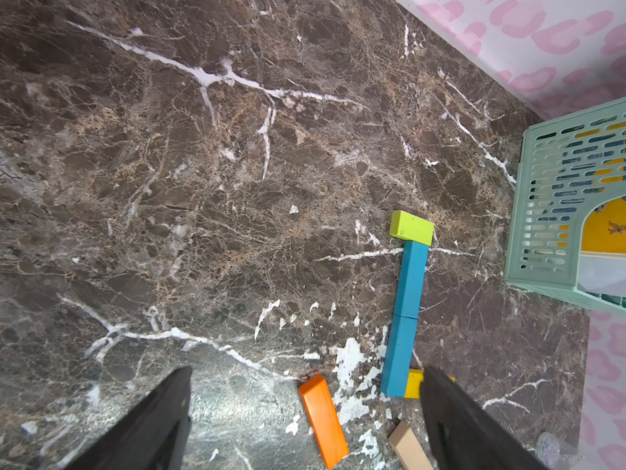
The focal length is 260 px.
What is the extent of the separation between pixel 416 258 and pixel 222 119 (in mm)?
272

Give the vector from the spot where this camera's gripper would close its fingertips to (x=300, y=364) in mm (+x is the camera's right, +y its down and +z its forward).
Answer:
(-12, 82, 191)

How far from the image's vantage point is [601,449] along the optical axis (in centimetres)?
56.3

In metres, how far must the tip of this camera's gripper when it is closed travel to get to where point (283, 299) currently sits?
0.18

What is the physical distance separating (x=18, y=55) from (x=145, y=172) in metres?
0.11

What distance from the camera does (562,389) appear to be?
0.54 m

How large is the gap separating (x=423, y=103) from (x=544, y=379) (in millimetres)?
536

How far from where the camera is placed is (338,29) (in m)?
0.31

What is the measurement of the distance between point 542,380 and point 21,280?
0.76 m

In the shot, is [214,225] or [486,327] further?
[486,327]

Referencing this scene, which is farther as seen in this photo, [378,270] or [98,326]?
[378,270]

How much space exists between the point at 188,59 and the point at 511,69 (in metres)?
0.52

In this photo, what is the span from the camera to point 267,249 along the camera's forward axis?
270mm

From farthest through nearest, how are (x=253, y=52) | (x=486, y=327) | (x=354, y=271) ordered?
(x=486, y=327)
(x=354, y=271)
(x=253, y=52)

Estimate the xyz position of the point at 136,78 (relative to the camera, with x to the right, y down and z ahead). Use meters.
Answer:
(-0.150, -0.124, 0.220)

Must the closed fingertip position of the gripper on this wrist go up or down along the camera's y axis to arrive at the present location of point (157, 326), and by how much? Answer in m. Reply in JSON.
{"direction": "down", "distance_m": 0.024}

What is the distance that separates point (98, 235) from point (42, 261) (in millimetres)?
39

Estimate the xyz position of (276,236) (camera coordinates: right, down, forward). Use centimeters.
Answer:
(-3.9, 0.1, 27.4)

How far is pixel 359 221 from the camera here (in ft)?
1.05

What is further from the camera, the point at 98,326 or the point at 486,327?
the point at 486,327

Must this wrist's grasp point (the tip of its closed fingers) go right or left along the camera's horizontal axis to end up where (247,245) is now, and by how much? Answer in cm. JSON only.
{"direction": "left", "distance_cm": 6.4}

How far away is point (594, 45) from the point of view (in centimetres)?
40.1

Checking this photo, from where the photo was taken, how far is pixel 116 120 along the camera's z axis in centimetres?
21.3

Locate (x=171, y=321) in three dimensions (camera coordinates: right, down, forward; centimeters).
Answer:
(-12.6, 7.2, 23.1)

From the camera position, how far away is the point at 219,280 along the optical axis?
0.25 m

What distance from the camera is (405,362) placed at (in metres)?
0.33

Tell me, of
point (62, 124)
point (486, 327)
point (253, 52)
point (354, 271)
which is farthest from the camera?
point (486, 327)
